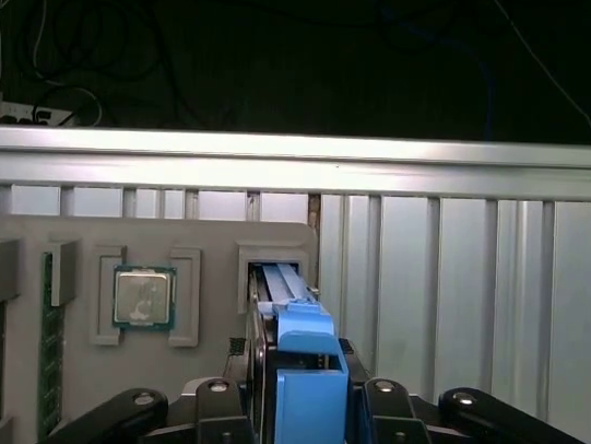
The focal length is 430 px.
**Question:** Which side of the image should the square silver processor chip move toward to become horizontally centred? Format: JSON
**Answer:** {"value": "right"}

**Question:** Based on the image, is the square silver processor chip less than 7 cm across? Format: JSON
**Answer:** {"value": true}

